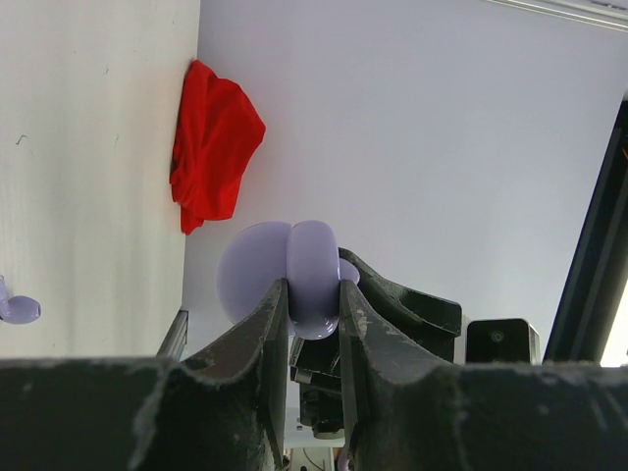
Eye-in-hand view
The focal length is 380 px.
In image pixels, stepping by dx = x of the purple earbud at (18, 309) minus x of the purple disc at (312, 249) moves you which way, left or right?
=> left
If paper is unrolled rightward across the image from beyond both, which of the purple earbud at (18, 309) or the purple disc vanishes under it first?
=> the purple earbud
